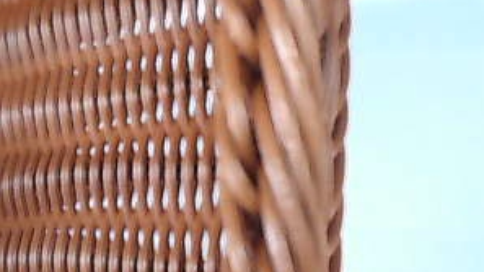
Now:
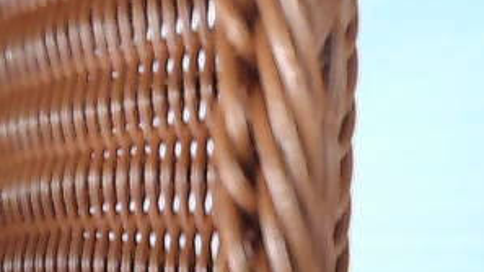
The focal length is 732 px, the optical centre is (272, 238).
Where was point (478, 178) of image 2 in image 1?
[392, 105]
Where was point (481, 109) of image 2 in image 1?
[403, 41]
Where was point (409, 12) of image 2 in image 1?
out of view
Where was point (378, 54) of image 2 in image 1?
out of view
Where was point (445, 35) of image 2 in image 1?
out of view
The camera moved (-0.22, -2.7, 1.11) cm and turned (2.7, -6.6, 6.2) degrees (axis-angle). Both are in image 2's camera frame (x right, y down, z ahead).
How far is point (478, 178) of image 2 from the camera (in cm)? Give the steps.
In image 1: (392, 105)
Lens distortion: small
With the camera's turn undone = (392, 105) rotated by (-2.7, 6.6, -6.2) degrees = (466, 121)
Disparity in y = 121 - 178 = -57 px
Pixels from centre = 121 - 238 = -117 px
Depth = (focal length × move down - pixels from centre × move ahead) / disparity = (732 × (-2.7) - (-117) × 1.11) / (-57) = (-1976.4 - (-129.87)) / (-57) = -1846.53 / (-57) = 32.4 cm
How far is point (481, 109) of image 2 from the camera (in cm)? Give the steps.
In image 1: (403, 41)
Lens distortion: small
With the camera's turn undone = (403, 41) rotated by (-2.7, 6.6, -6.2) degrees = (469, 55)
Disparity in y = 55 - 109 = -54 px
Pixels from centre = 55 - 238 = -183 px
Depth = (focal length × move down - pixels from centre × move ahead) / disparity = (732 × (-2.7) - (-183) × 1.11) / (-54) = (-1976.4 - (-203.13)) / (-54) = -1773.27 / (-54) = 32.8 cm
